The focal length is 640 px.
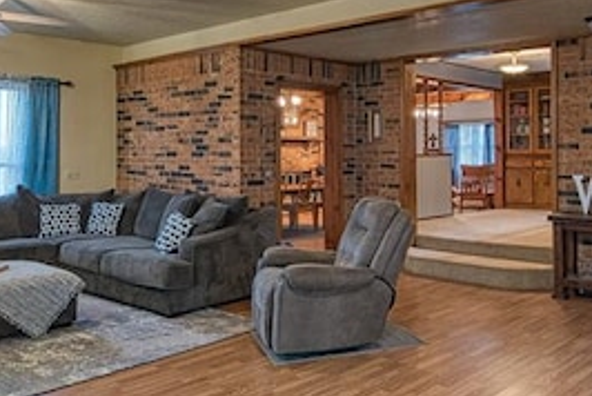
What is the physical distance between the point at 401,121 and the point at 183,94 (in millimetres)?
2532

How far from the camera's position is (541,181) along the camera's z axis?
10406 millimetres

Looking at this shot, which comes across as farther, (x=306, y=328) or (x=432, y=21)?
(x=432, y=21)

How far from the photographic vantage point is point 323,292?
4.05 m

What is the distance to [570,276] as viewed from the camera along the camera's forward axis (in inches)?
220

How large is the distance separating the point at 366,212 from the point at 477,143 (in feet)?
25.4

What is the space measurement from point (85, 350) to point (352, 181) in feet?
13.9

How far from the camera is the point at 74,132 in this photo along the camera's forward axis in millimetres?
7876

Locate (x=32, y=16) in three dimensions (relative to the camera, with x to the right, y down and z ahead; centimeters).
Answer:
(-245, -172, 607)

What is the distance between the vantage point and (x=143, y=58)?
766cm

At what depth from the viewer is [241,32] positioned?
6297mm

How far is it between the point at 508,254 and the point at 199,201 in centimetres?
314

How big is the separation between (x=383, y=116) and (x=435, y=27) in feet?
7.01

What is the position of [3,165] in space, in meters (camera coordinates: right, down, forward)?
(-3.16, -0.39, 7.26)

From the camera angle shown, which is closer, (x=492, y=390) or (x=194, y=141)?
(x=492, y=390)

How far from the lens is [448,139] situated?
39.5ft

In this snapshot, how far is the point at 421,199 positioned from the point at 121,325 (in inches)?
178

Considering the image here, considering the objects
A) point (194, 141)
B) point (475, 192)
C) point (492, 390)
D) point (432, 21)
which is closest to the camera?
point (492, 390)

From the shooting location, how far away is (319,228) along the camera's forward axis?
33.4ft

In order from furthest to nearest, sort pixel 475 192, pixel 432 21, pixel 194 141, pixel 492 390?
pixel 475 192 → pixel 194 141 → pixel 432 21 → pixel 492 390

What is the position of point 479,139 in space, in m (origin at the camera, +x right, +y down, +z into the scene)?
(3.43, -1.11, 11.53)

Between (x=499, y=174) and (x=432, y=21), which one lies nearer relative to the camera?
(x=432, y=21)

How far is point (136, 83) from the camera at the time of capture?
7.99 meters
